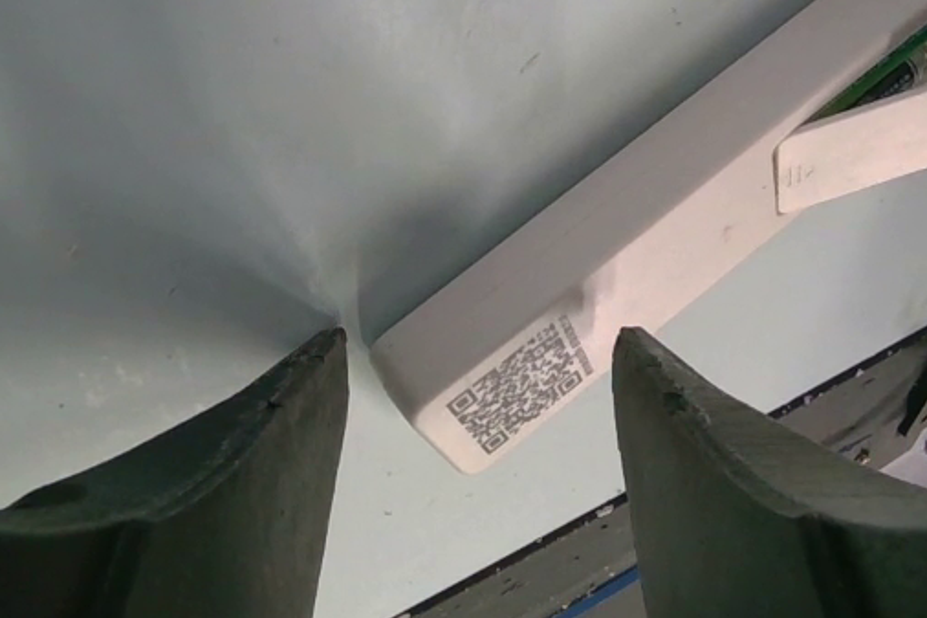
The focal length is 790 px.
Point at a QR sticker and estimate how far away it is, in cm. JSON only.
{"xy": [546, 367], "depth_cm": 15.5}
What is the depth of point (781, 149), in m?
0.157
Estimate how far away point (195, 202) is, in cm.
11.8
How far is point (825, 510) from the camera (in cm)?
6.5
